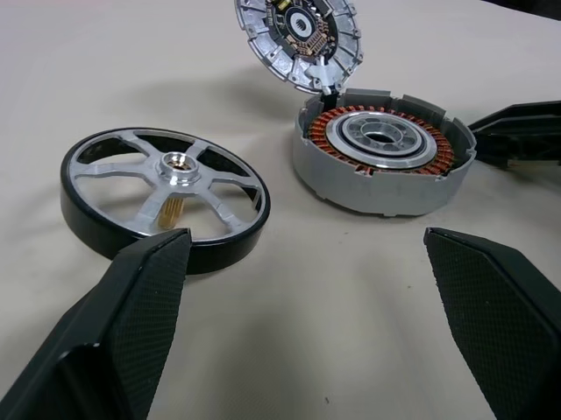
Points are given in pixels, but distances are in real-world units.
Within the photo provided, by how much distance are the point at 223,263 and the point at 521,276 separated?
96 millimetres

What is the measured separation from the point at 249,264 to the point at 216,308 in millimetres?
24

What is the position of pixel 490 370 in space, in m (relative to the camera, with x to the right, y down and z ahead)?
(0.045, 0.034, 0.073)

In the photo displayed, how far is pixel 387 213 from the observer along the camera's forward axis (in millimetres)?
168

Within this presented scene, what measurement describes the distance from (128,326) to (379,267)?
0.111 metres

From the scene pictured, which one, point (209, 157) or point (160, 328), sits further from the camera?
point (209, 157)

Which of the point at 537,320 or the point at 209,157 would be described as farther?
the point at 209,157

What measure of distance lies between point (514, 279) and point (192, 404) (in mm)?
91

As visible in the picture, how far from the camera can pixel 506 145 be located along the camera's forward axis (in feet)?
0.665

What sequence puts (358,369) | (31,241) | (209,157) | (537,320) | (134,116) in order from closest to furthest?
(537,320), (358,369), (31,241), (209,157), (134,116)

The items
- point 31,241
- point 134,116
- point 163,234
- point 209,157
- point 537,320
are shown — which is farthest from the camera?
point 134,116

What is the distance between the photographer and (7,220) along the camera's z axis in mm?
150

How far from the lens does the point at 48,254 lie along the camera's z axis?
0.139m

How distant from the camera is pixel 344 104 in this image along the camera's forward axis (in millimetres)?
217

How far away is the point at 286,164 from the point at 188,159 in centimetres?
6.5

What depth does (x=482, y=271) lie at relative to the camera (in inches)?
2.98

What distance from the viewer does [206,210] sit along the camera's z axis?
0.532ft

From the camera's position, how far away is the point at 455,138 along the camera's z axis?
0.628 feet

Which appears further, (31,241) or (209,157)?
(209,157)

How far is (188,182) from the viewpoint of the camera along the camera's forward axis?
0.140 meters

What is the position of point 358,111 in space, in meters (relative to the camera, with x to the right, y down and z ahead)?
(0.047, -0.062, 0.208)

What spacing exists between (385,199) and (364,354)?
0.073 m

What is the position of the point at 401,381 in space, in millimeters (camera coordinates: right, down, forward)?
(39, 55, 111)
